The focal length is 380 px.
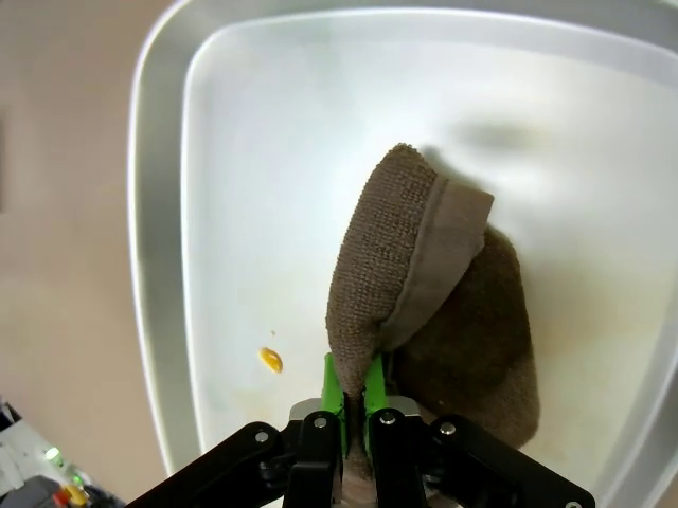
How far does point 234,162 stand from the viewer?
0.182 metres

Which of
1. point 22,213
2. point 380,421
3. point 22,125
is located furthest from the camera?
point 22,213

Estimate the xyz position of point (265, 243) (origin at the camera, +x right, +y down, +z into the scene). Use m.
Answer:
(-0.036, -0.009, 0.186)

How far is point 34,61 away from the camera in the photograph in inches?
9.27

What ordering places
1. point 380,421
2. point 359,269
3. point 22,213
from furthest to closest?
point 22,213 → point 359,269 → point 380,421

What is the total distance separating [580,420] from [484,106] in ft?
0.493

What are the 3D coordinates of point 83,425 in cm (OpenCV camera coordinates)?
(-27.1, 17.4, 32.1)

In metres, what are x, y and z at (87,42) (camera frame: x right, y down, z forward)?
(-0.184, -0.160, 0.206)

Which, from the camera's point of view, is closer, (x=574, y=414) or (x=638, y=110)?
(x=638, y=110)

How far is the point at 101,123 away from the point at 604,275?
0.978 ft

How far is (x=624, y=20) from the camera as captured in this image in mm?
101

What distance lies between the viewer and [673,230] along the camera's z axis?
0.390ft

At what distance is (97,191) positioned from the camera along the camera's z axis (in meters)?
0.227

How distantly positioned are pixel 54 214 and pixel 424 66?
0.292 m

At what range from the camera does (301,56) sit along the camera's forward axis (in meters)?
0.159

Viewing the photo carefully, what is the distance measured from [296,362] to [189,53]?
0.172 meters

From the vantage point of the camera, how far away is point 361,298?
0.408ft

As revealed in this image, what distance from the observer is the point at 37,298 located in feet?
0.970

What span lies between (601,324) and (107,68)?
0.317 meters

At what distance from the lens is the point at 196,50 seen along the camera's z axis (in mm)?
172

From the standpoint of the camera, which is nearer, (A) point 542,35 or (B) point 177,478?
(B) point 177,478

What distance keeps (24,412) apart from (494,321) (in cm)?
62.4

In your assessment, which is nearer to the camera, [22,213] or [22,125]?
[22,125]
